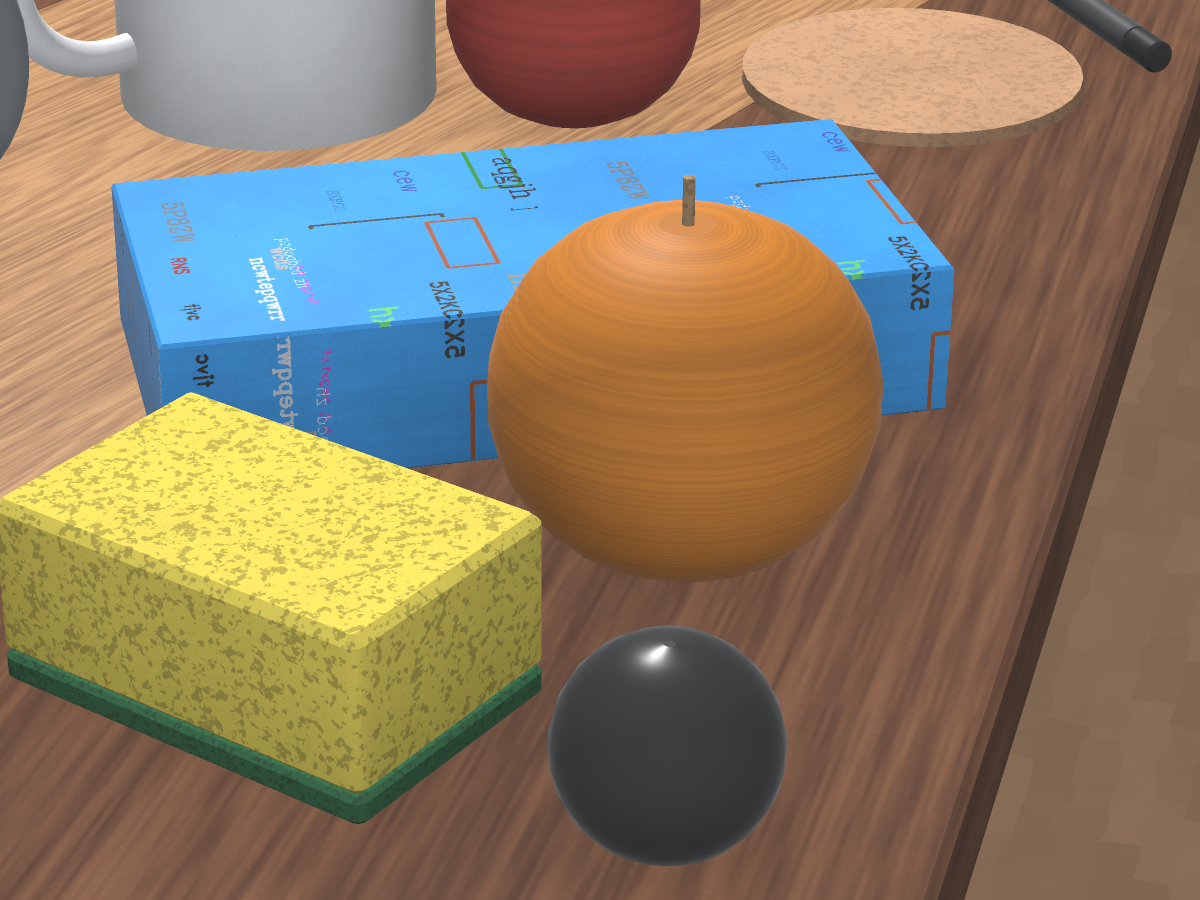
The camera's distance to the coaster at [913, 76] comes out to 90.6 cm.
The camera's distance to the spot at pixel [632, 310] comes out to 62.5 cm.
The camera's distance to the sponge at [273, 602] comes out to 58.0 cm.
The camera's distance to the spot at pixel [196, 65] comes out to 85.7 cm.
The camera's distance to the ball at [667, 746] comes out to 55.2 cm.
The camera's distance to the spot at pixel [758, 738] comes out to 56.0 cm.
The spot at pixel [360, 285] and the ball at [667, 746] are 18.8 cm apart.
